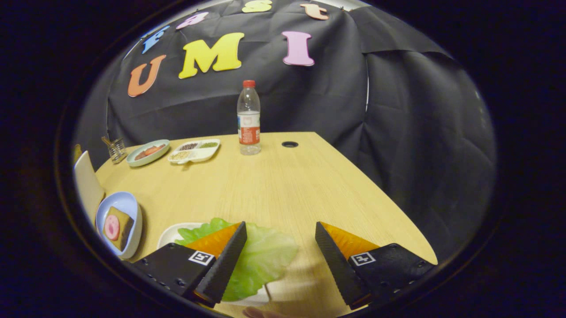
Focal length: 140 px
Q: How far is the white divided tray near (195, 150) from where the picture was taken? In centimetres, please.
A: 38.5 cm or so.
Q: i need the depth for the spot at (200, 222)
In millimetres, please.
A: The camera is 174 mm from the spot at (200, 222).
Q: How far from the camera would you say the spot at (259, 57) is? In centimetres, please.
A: It's roughly 51.8 cm from the lens.
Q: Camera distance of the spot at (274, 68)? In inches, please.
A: That's 22.3 in.
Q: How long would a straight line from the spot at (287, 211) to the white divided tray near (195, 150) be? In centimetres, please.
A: roughly 36.1 cm
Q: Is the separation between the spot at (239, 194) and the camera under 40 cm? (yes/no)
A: yes
